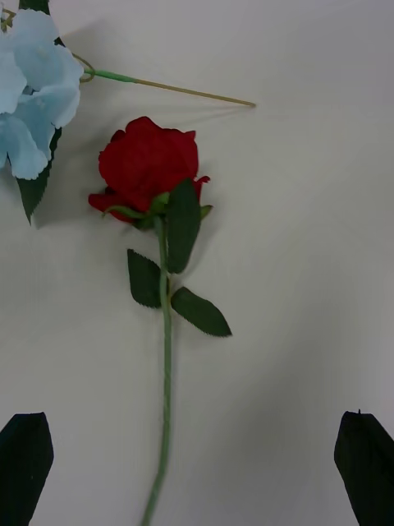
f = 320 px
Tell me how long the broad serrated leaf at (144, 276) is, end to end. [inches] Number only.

1.6

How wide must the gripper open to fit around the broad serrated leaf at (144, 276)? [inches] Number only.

0.9

